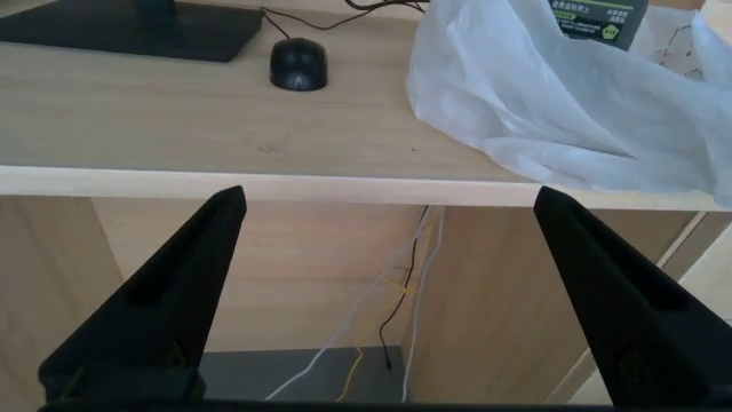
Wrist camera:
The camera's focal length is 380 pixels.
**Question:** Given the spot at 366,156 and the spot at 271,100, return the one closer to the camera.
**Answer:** the spot at 366,156

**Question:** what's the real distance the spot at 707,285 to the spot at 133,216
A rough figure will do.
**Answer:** 888mm

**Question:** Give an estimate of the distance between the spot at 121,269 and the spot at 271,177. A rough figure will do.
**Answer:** 801mm

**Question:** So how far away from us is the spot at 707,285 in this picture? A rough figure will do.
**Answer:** 350mm

